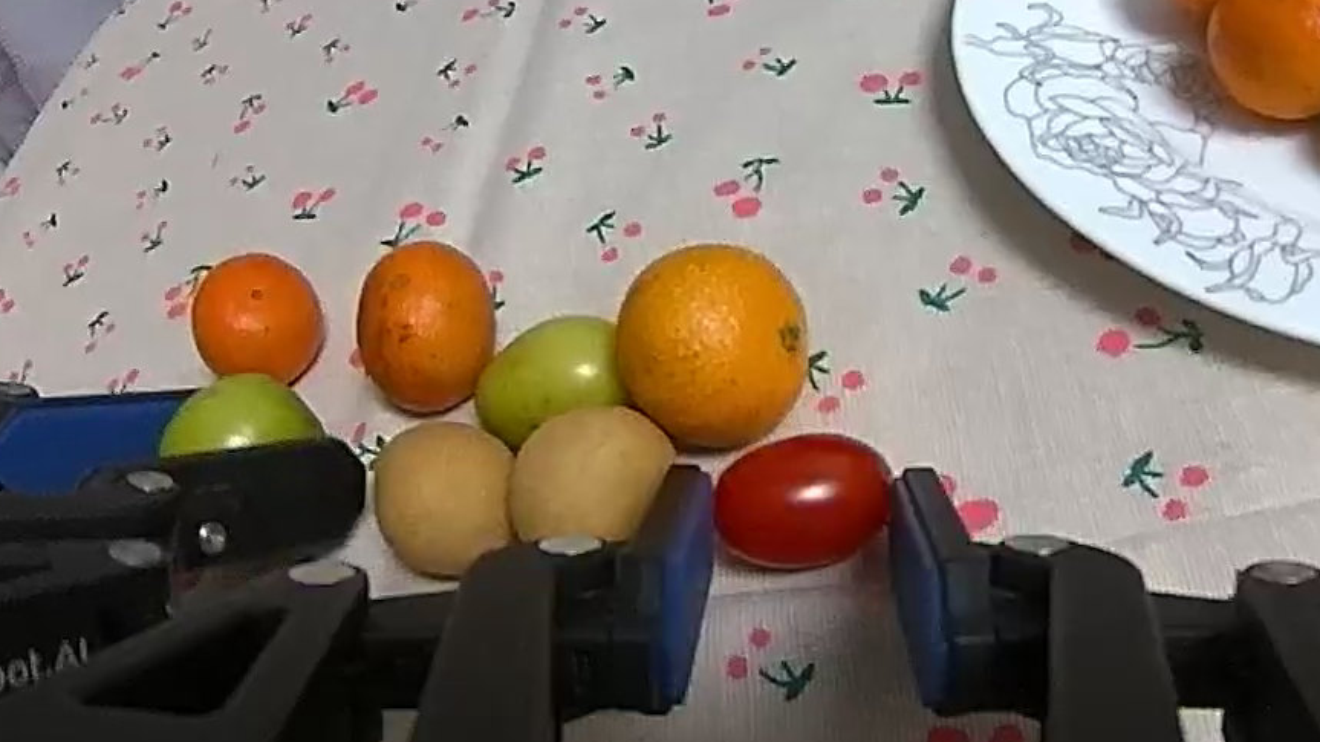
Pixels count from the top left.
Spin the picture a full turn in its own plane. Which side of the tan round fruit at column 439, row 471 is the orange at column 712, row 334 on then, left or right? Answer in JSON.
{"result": "right"}
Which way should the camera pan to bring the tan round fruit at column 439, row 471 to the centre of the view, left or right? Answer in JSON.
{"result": "left"}
